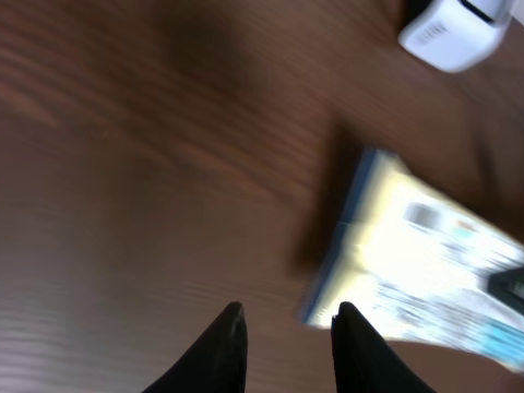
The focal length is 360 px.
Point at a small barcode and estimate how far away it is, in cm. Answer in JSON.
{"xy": [420, 214], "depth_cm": 26.7}
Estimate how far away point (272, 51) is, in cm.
30.5
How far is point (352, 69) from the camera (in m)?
0.35
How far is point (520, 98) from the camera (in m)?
0.48
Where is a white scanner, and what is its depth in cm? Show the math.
Pixel: (452, 34)
Edge pixels: (400, 36), (502, 36)
Span in the image = 502 - 400 = 102 px
True span: about 10.0 cm
Depth = focal length * true span / span in the image = 360 * 10.0 / 102 = 35.3 cm
